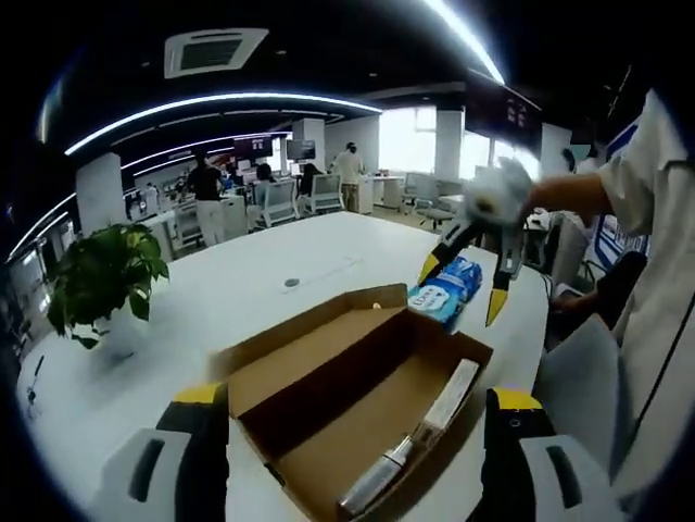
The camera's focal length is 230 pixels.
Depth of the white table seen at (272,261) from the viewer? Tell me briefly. The camera sees the white table seen at (272,261) at a depth of 0.725 m.
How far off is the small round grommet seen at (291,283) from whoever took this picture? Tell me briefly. The distance between the lens and the small round grommet seen at (291,283) is 0.597 m.
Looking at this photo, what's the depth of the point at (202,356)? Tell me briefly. The point at (202,356) appears at a camera distance of 0.354 m.
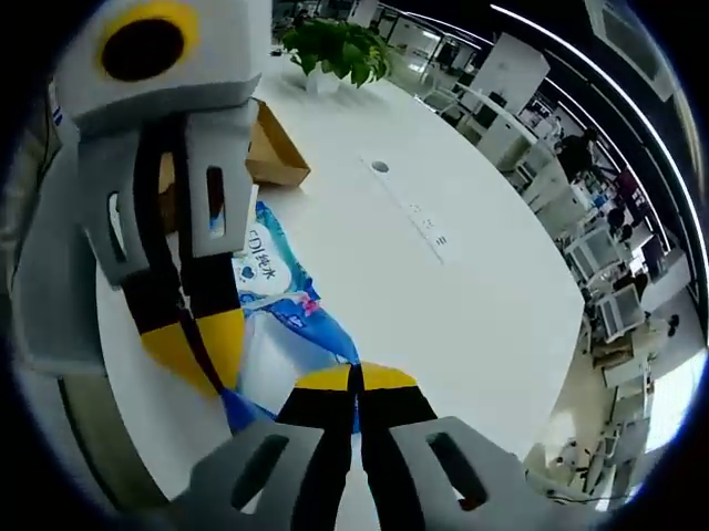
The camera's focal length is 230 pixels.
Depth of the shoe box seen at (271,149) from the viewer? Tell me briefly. The camera sees the shoe box seen at (271,149) at a depth of 0.396 m.
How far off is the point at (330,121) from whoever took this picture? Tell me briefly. The distance between the lens and the point at (330,121) is 0.545 m.
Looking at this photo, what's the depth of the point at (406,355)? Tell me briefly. The point at (406,355) appears at a camera distance of 0.294 m.
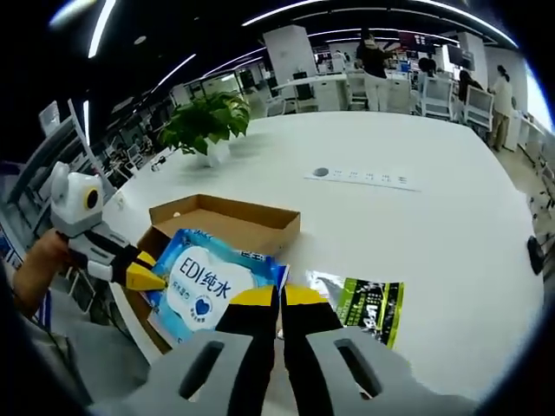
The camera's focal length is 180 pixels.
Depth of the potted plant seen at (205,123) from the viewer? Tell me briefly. The camera sees the potted plant seen at (205,123) at a depth of 0.563 m.
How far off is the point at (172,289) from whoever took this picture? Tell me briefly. The distance between the lens and the point at (172,289) is 0.154 m.
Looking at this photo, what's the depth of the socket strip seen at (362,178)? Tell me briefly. The socket strip seen at (362,178) appears at a camera distance of 0.408 m.
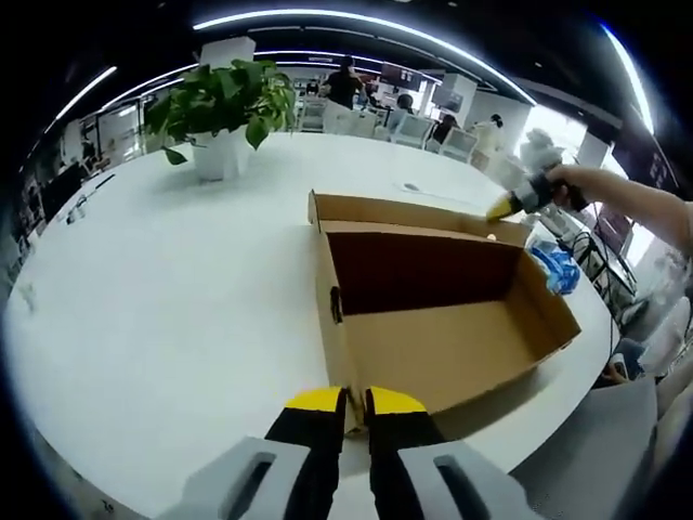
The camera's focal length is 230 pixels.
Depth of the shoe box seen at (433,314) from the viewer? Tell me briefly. The camera sees the shoe box seen at (433,314) at a depth of 0.264 m.
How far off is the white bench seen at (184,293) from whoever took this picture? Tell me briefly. The distance between the lens and the white bench seen at (184,293) is 0.218 m.
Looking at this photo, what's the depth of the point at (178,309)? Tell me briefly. The point at (178,309) appears at a camera distance of 0.202 m.
